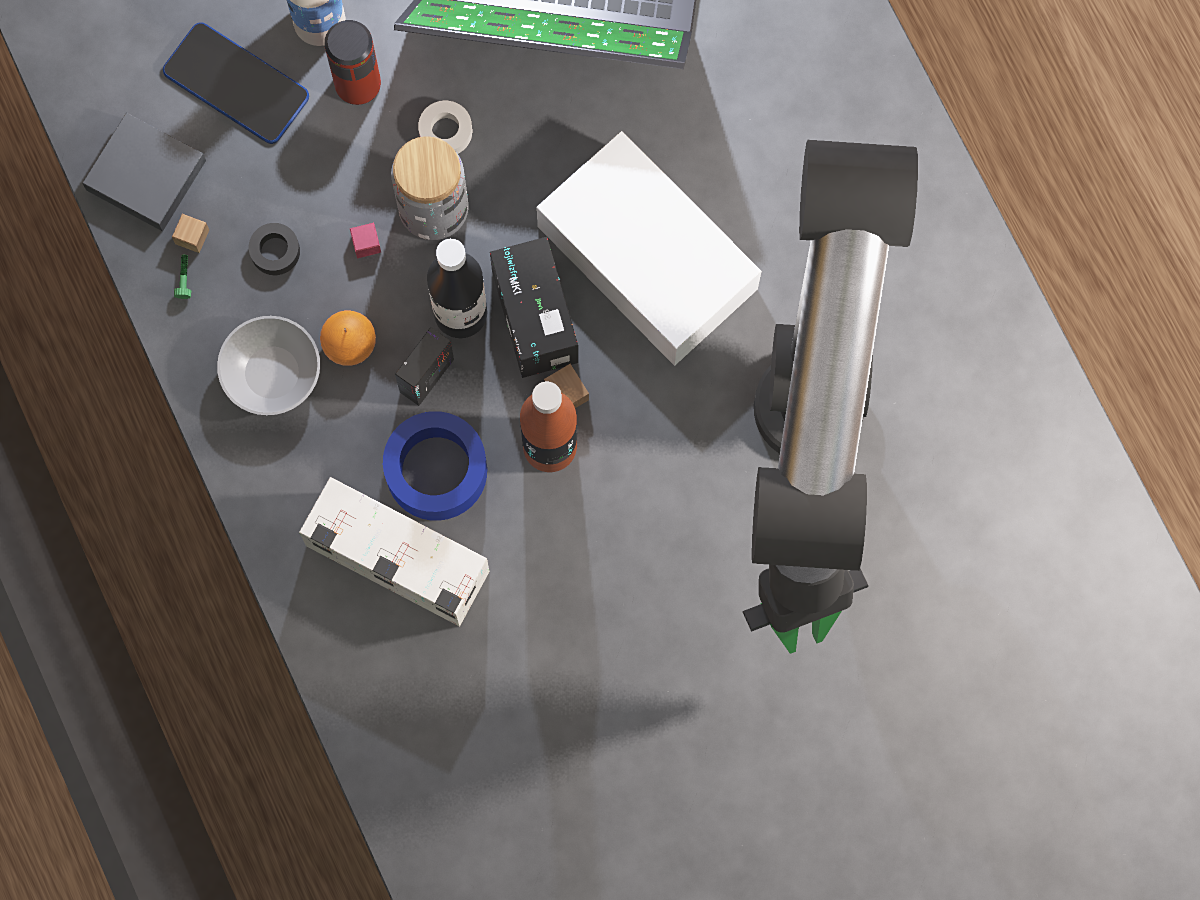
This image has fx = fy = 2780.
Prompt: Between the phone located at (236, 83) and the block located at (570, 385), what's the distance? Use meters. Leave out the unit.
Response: 0.53

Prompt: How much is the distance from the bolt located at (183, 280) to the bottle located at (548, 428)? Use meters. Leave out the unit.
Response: 0.49

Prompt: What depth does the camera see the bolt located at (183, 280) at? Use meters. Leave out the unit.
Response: 3.12

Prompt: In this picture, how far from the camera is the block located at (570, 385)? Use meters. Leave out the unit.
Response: 3.07

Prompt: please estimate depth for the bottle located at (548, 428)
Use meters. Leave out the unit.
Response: 2.92

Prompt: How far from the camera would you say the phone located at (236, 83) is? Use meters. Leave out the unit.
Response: 3.17

